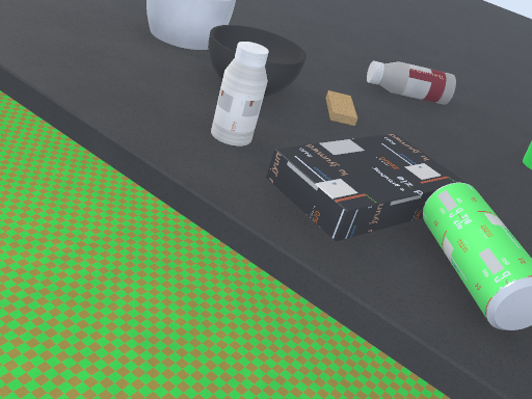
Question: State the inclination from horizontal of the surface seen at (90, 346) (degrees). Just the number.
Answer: 0

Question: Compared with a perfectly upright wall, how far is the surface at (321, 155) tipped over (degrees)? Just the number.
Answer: 90

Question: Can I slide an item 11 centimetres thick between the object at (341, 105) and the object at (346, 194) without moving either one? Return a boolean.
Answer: false

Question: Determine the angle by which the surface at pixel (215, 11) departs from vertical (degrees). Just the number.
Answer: 3

